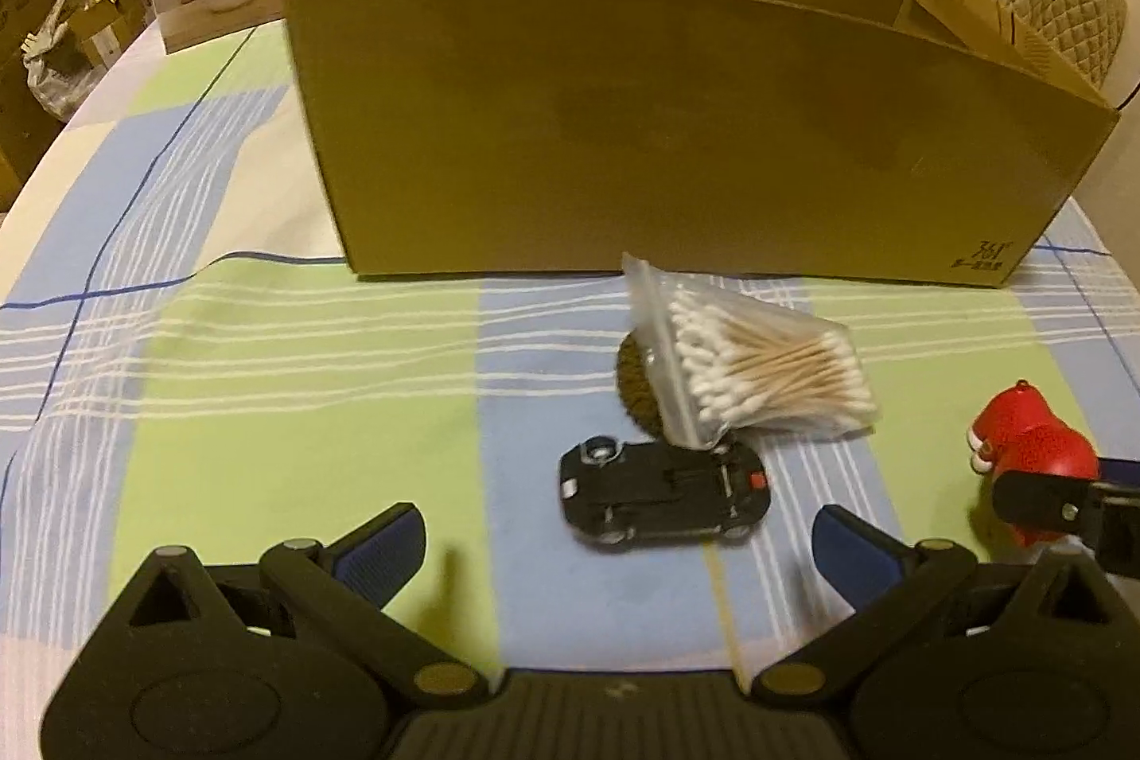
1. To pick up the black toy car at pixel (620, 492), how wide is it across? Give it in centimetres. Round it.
~3 cm
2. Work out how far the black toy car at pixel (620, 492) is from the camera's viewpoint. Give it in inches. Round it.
~7 in
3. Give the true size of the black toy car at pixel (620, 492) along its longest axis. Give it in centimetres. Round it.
~7 cm
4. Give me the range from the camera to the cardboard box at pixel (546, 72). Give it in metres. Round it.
~0.16 m
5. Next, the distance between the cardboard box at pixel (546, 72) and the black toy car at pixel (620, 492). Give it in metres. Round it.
~0.13 m
